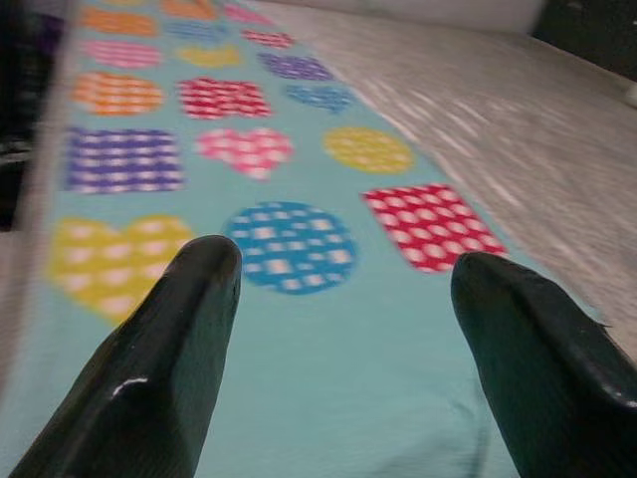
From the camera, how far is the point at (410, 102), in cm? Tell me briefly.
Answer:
Somewhere near 79.8cm.
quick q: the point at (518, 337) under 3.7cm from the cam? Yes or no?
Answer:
no
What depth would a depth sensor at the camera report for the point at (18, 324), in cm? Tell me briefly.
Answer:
Close to 28.5cm.
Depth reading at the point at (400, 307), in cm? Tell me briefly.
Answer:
36.7cm, roughly.
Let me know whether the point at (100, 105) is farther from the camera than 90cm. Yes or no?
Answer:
no
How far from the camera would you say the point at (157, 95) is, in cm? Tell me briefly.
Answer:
Approximately 59.9cm.
